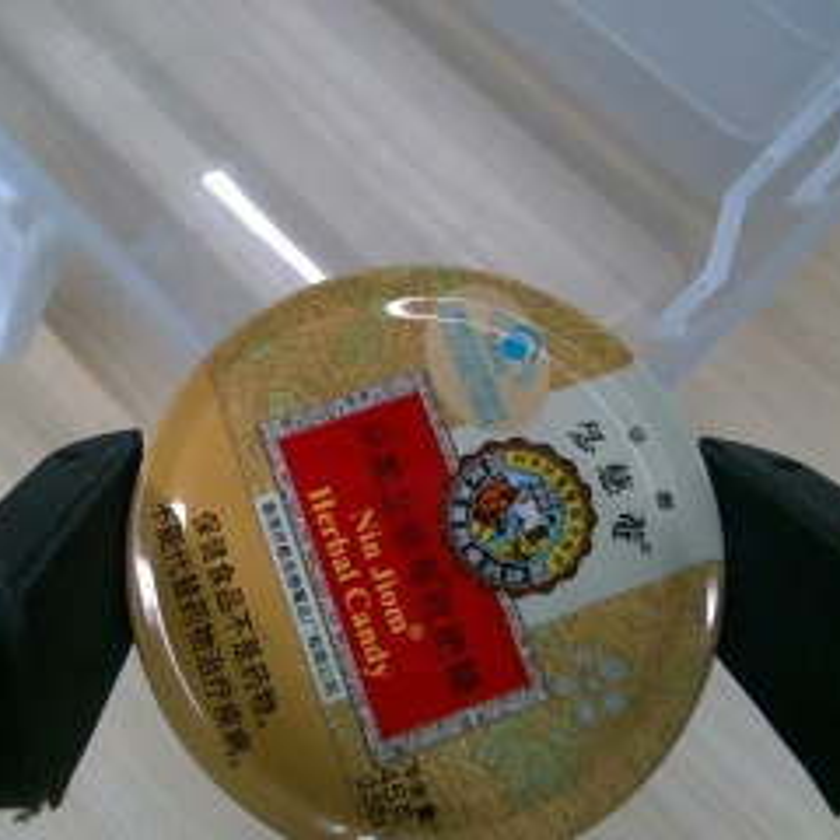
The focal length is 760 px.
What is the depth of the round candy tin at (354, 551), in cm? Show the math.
Actual size ≈ 5.9 cm
Edges: (134, 551), (719, 551)
Apparent size = 719 - 134 = 585 px
Depth = focal length * actual size / apparent size = 760 * 5.9 / 585 = 7.7 cm
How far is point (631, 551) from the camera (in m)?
0.076
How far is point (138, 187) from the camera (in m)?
0.289
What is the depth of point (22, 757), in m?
0.065
